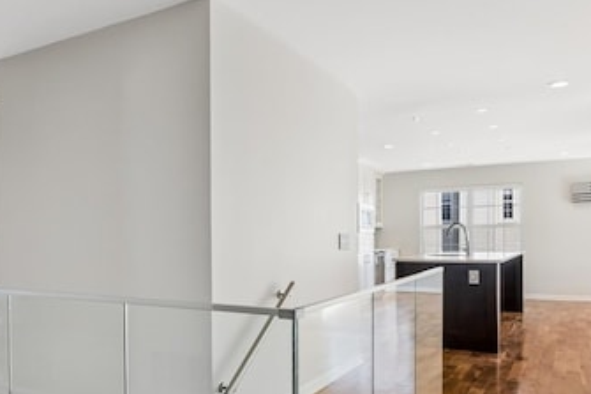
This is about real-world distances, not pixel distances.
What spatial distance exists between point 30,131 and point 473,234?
9246 mm

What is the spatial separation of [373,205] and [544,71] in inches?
263

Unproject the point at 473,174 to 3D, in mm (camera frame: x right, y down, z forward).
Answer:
(3599, -434, 10900)

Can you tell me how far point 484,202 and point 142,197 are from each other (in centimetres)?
908

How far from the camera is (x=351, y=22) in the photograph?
336cm

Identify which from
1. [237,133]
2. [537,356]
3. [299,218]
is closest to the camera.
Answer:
[237,133]

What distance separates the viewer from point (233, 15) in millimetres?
3106

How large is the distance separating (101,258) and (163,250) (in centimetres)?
55

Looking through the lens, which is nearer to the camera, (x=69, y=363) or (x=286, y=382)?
(x=286, y=382)

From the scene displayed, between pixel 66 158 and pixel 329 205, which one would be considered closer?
pixel 66 158

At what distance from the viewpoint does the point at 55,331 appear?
3.08m

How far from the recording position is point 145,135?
10.1ft

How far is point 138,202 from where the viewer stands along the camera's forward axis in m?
3.08

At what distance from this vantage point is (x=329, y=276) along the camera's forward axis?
426 cm

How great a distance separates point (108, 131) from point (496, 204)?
9.10 meters

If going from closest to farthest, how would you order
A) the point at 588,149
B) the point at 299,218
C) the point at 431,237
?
the point at 299,218
the point at 588,149
the point at 431,237

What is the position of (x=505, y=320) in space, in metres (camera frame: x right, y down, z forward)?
(3.09, 1.85, 7.79)

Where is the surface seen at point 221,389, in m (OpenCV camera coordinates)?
(-0.41, 1.05, 2.71)

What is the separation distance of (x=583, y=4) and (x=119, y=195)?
300cm

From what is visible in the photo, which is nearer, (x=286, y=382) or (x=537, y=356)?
(x=286, y=382)

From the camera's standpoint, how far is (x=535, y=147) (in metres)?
8.66

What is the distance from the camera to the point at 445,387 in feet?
15.1

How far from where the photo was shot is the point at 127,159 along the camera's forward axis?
124 inches
